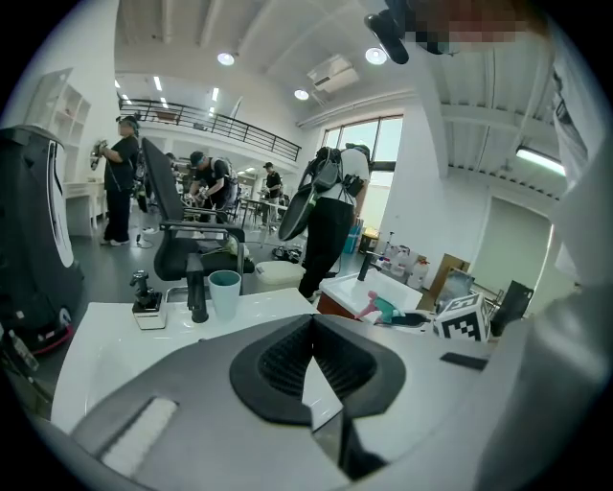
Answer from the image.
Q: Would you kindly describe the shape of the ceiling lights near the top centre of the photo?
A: They are round, like small discs.
Q: Distance of the bottle near (419, 275) from the lens?
A: 2.42 m.
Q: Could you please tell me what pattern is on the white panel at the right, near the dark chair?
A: Black-and-white blocky squares, like a fiducial marker
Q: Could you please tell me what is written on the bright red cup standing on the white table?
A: The cup on the white table is actually a pale blue-green, not bright red, and no writing can be seen on it.
